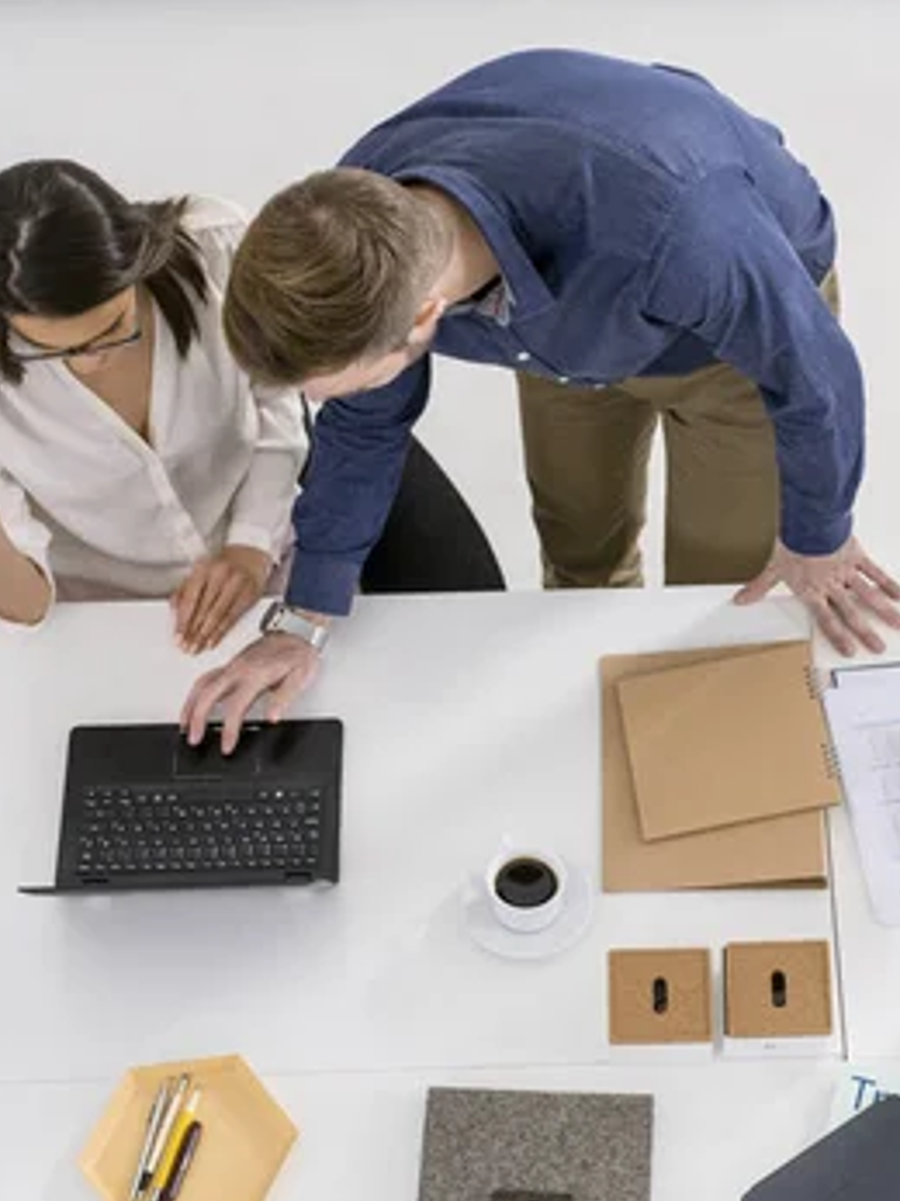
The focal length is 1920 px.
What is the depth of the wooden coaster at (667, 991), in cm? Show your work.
Edge pixels: (607, 998), (714, 998)
Actual size ≈ 10.3 cm
Apparent size = 714 − 607 = 107 px
Distance from the camera = focal length × actual size ÷ apparent size = 1920 × 10.3 ÷ 107 = 184.8 cm
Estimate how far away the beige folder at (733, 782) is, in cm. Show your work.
Edge pixels: (723, 646), (723, 889)
Actual size ≈ 24.7 cm
Apparent size = 889 − 646 = 243 px
Distance from the camera = focal length × actual size ÷ apparent size = 1920 × 24.7 ÷ 243 = 195.2 cm
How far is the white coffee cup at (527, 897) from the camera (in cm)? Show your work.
Edge pixels: (527, 850), (527, 935)
Actual size ≈ 8.3 cm
Apparent size = 935 − 850 = 85 px
Distance from the camera = focal length × actual size ÷ apparent size = 1920 × 8.3 ÷ 85 = 187.5 cm
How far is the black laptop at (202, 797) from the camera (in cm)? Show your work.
Edge pixels: (60, 810), (342, 805)
Actual size ≈ 28.7 cm
Apparent size = √((342 − 60)² + (810 − 805)²) = 282 px
Distance from the camera = focal length × actual size ÷ apparent size = 1920 × 28.7 ÷ 282 = 195.4 cm
